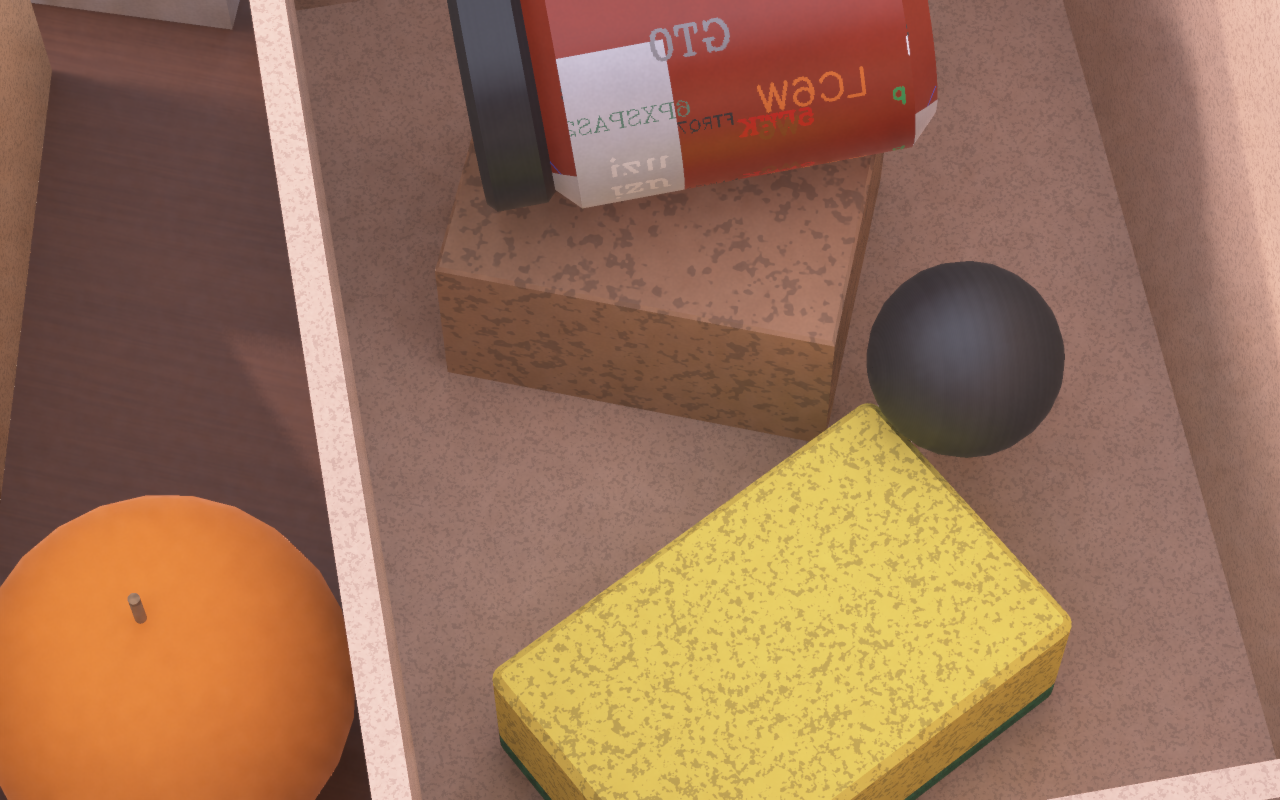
Input: Estimate depth: the ball at pixel <965, 359>. (Unit: cm) A rough figure will do. Number only.
Output: 70
Input: Which is further off, the sponge at pixel <793, 644> or pixel <1044, 38>?
Output: pixel <1044, 38>
Input: In the actual world, the sponge at pixel <793, 644> is how far from the ball at pixel <965, 359>? (Unit: cm) A rough figure will do. Number only.
Output: 7
Input: Along the viewing direction, how far away is pixel <1062, 515>? (Unit: cm) A rough figure will do. Number only.
Output: 76
Input: What's the camera depth reading for pixel <971, 541>? (Unit: cm) A rough figure will do. Number only.
Output: 71
Input: Compute the depth of pixel <300, 627> in camera coordinates. (Unit: cm) A rough figure will do. Number only.
Output: 68
